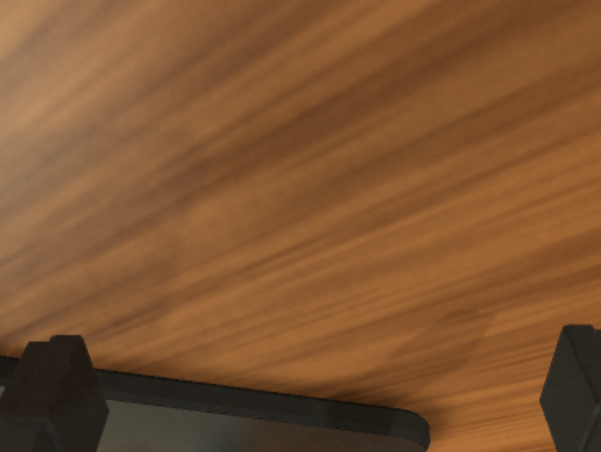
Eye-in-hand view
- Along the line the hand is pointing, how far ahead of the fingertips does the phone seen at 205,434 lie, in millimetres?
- approx. 36 millimetres
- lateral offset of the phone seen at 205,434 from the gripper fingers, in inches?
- left: 1.4 inches
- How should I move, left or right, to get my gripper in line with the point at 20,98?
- left
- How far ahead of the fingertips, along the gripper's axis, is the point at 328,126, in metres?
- approx. 0.015 metres
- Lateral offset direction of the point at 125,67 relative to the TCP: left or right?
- left
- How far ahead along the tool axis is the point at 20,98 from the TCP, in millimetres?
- approx. 20 millimetres
